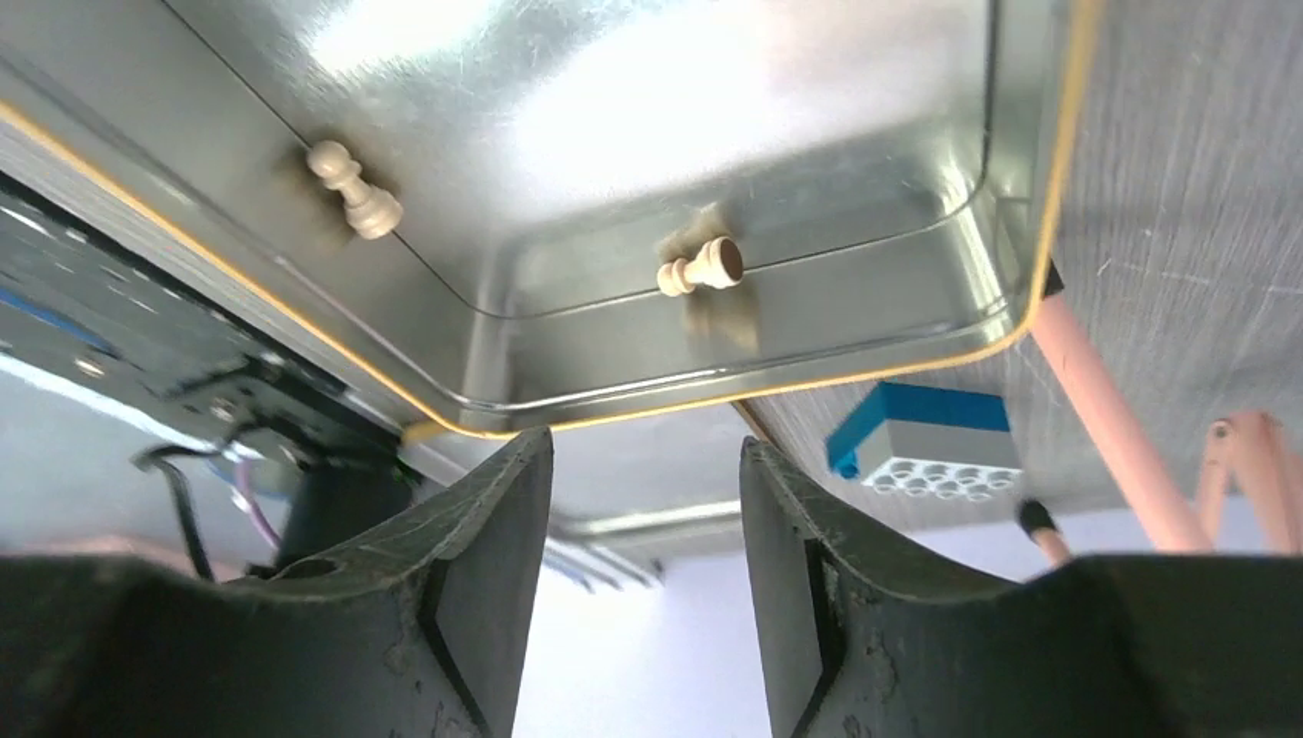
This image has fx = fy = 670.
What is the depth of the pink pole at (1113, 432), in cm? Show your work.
True size ≈ 1.4 cm
Endpoints: (1094, 444), (1136, 419)
Size in pixels = sqrt((1136 - 1094)^2 + (444 - 419)^2) = 49 px
Depth = focal length * true size / size in pixels = 670 * 1.4 / 49 = 19.1 cm
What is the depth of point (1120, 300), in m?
0.253
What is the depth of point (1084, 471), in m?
0.387
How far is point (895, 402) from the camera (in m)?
0.304
